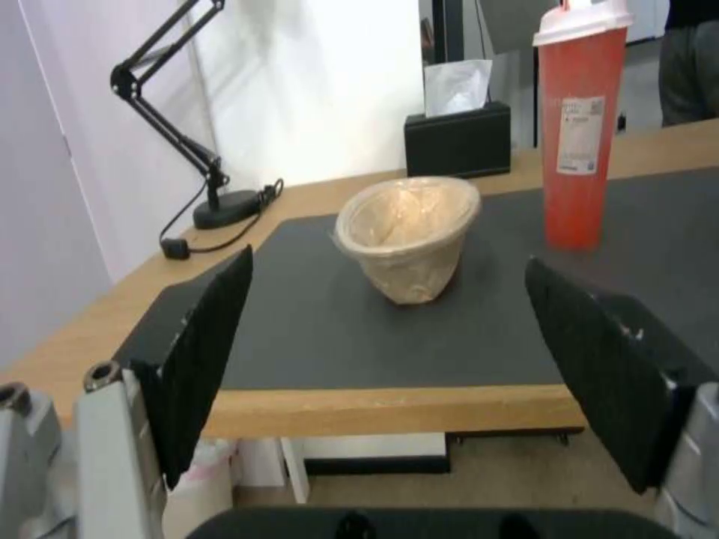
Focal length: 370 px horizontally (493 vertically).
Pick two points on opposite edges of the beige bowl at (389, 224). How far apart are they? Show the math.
Physical span ≈ 13.6 cm
Opposite edges: (345, 206), (459, 253)
Span in pixels = √((459 − 345)² + (253 − 206)²) = 123 px
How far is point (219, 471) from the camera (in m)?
1.029
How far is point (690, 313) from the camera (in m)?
0.297
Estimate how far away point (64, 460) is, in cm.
7.7
